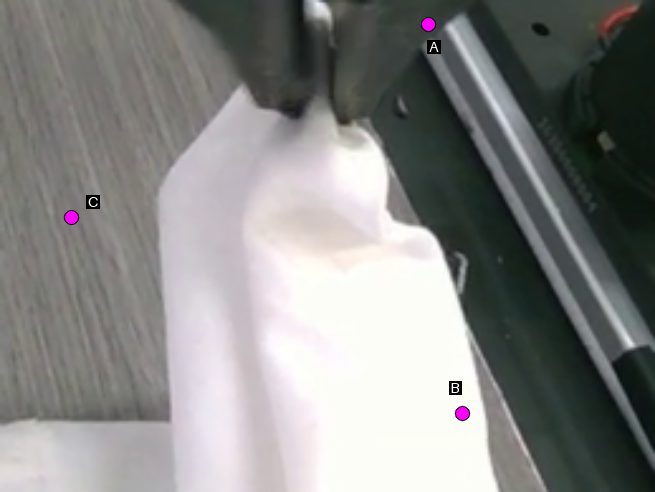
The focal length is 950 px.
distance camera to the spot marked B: 16.0 centimetres.
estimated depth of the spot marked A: 10.3 centimetres.
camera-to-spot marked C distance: 22.6 centimetres.
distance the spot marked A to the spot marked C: 14.4 centimetres.
